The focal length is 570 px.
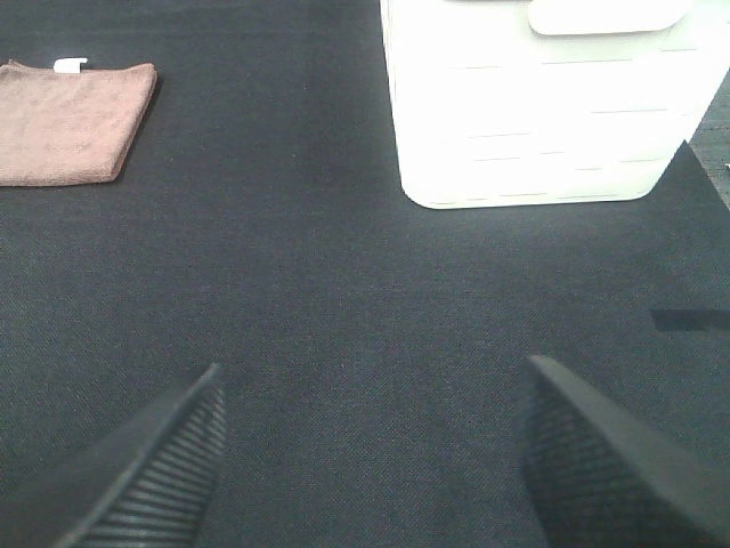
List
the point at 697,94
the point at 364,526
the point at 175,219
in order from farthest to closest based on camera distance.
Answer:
the point at 175,219 > the point at 697,94 > the point at 364,526

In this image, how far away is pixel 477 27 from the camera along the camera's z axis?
35.9cm

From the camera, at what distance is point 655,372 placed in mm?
404

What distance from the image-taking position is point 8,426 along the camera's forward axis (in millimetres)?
387

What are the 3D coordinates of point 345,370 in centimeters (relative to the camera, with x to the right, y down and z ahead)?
(-1.5, 8.3, 40.9)

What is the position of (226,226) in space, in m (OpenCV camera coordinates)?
(-0.121, -0.024, 0.498)

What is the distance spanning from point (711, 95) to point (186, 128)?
0.461 m

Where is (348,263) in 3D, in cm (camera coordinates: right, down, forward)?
(-1.4, 0.7, 47.1)

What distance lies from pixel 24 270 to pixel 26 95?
24.2cm

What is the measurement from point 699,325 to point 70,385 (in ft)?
1.502

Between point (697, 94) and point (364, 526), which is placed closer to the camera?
point (364, 526)

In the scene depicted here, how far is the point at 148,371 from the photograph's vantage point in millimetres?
412

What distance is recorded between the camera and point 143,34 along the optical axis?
27.22 inches

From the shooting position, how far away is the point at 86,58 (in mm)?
662

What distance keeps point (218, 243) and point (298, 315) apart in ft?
0.340

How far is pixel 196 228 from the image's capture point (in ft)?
1.630

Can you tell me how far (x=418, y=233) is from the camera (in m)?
0.489

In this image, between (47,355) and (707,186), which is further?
(707,186)

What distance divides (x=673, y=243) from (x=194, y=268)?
0.396m

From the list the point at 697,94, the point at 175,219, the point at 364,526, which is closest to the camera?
the point at 364,526

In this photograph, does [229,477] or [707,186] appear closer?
[229,477]

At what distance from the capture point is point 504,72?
387 mm

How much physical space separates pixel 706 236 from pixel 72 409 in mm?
507
